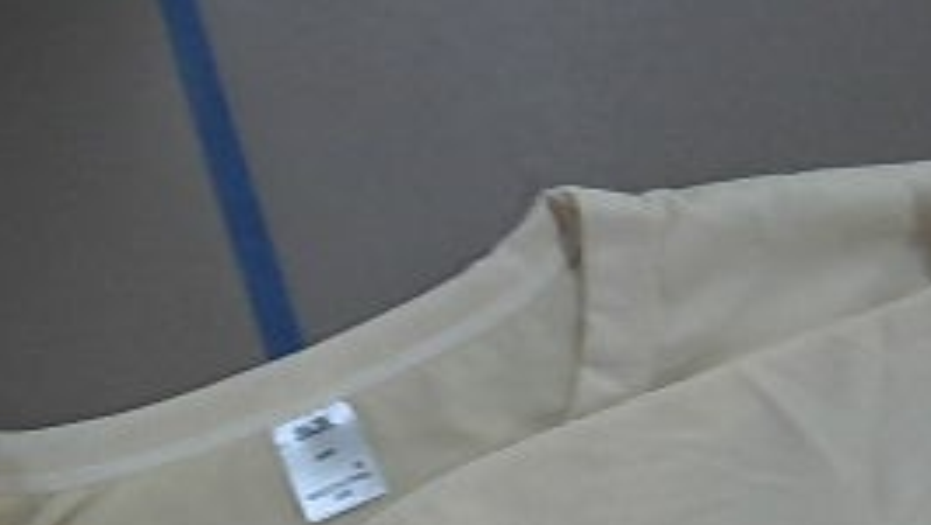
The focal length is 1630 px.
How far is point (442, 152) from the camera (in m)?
0.420
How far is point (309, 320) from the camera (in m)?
0.408
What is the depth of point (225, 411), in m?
0.401
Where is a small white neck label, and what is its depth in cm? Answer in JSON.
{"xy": [334, 474], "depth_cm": 39.8}
